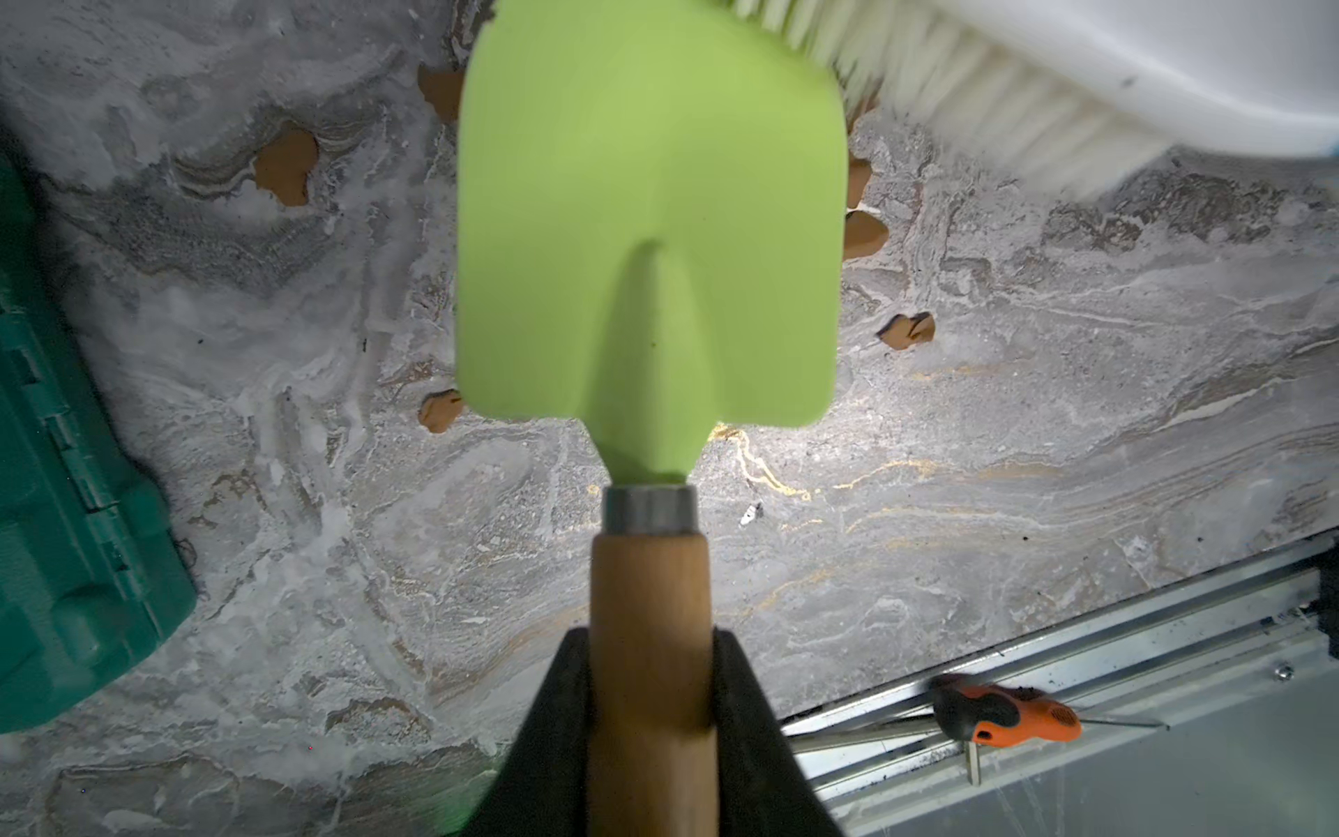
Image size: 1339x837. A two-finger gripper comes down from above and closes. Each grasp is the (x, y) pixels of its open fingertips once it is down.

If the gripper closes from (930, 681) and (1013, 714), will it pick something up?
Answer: No

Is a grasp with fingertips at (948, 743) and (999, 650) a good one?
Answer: Yes

